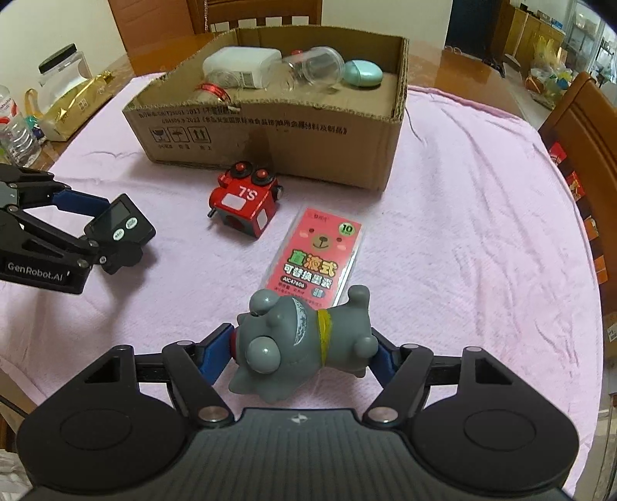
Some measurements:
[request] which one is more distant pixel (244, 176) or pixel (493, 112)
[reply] pixel (493, 112)
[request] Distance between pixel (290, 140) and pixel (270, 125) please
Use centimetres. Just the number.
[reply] 1.9
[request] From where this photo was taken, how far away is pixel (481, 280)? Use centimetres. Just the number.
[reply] 18.7
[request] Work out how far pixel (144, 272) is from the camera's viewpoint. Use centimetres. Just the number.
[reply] 21.0
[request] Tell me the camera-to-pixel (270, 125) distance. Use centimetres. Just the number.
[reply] 19.3
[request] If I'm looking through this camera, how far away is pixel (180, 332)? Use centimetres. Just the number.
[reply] 18.6
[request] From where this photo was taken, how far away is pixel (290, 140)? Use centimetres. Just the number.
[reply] 20.1
